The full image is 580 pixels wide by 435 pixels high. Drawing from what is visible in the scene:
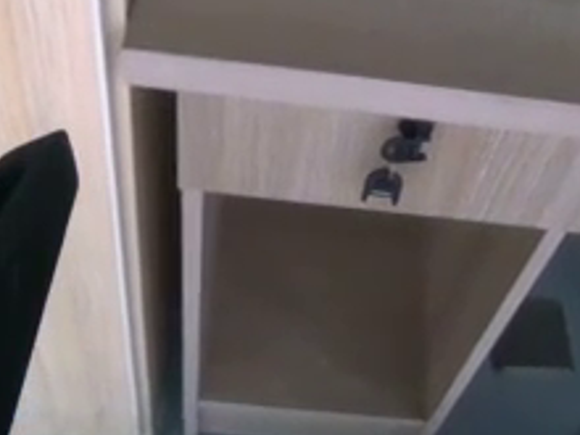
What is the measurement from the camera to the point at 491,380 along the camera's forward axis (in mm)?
1162

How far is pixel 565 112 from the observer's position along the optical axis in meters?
0.496

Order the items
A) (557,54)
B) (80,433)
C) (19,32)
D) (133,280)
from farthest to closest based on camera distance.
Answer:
(80,433), (133,280), (557,54), (19,32)

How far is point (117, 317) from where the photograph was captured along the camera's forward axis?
728mm

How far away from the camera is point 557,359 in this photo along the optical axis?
1.178m

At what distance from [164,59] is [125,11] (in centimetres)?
3.4

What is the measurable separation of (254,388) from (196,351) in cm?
16.9

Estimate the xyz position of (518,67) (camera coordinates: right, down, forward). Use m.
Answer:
(0.136, -0.089, 0.504)

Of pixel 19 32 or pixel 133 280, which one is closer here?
pixel 19 32

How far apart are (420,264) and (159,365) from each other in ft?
1.212

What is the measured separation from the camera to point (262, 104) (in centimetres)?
51.9

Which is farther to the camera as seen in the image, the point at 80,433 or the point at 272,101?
the point at 80,433

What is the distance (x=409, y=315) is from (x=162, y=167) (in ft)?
1.658

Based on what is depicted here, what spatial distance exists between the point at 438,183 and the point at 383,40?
0.121 meters

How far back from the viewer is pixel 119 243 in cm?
63.8

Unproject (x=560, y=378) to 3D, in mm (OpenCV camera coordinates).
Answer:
(373, 222, 1172)

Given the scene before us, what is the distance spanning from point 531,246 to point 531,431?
1.716 ft

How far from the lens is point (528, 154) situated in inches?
21.66

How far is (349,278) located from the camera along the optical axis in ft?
3.582

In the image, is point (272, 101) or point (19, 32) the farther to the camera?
point (272, 101)

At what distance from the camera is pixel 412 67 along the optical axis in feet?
1.617

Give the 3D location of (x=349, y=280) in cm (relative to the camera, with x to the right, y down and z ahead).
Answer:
(7.6, 8.1, 108.9)

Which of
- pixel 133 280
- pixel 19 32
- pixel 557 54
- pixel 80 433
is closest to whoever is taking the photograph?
pixel 19 32
